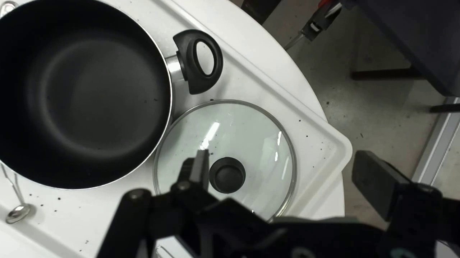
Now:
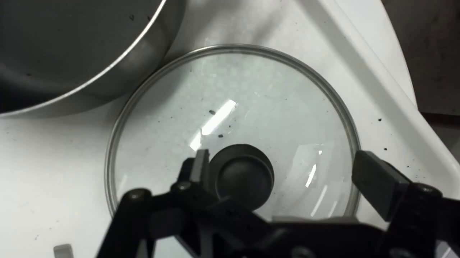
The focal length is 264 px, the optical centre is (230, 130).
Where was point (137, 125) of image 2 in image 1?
[165, 160]
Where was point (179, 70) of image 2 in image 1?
[179, 123]
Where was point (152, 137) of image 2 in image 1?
[175, 164]
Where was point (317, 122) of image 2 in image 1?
[264, 132]
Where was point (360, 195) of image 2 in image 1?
[299, 165]
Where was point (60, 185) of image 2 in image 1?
hidden
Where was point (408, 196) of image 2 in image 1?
on the gripper
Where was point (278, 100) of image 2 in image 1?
[239, 125]
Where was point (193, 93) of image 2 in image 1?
[190, 134]
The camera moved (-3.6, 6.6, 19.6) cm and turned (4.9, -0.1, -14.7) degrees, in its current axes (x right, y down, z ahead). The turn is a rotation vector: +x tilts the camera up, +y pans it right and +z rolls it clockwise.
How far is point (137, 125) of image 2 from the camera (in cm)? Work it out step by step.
In image 1: (165, 160)
Lens distortion: small
With the camera's turn undone = (165, 160) rotated by (-4.9, 0.1, 14.7) degrees = (156, 165)
Parallax in y = 165 - 125 = 40 px
Pixels from centre = 165 - 130 = 35 px
Depth = (focal length · move down - pixels from centre · move ahead) / parallax = (264 · 6.6 - 35 · 19.6) / 40 = (1742.4 - 686) / 40 = 1056.4 / 40 = 26.4 cm
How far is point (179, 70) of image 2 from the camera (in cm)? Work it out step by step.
In image 1: (179, 123)
Lens distortion: small
With the camera's turn undone = (179, 123) rotated by (-4.9, 0.1, 14.7) degrees = (180, 133)
Parallax in y = 133 - 70 = 63 px
Pixels from centre = 133 - 130 = 3 px
Depth = (focal length · move down - pixels from centre · move ahead) / parallax = (264 · 6.6 - 3 · 19.6) / 63 = (1742.4 - 58.8) / 63 = 1683.6 / 63 = 26.7 cm
